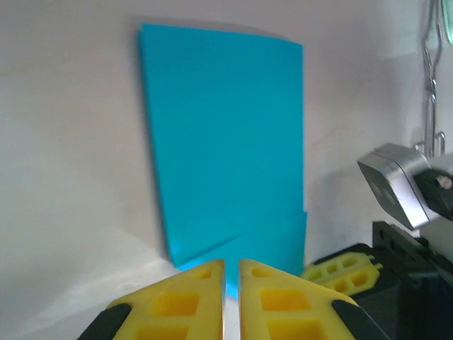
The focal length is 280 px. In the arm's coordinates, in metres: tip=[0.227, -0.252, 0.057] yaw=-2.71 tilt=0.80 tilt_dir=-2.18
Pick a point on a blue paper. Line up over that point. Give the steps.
Blue paper: at (224, 90)
Where the gripper would land: (170, 242)
Gap right in the image ≈ 0.029 m
Gap up in the image ≈ 0.070 m
Image right, in the arm's axes = (cos(yaw), sin(yaw)) = (cos(-2.71), sin(-2.71)) = (-0.908, -0.418)
Image up, in the arm's axes = (-sin(yaw), cos(yaw)) = (0.418, -0.908)
Move = gap right * image right + gap up * image up = 0.029 * (-0.908, -0.418) + 0.070 * (0.418, -0.908) = (0.003, -0.076) m
New position = tip + move = (0.227, -0.252) + (0.003, -0.076) = (0.230, -0.328) m
Length of the move = sqrt(0.003^2 + (-0.076)^2) = 0.076 m
Lined up before the move (within 0.02 m)? 0.076 >= 0.02, so no
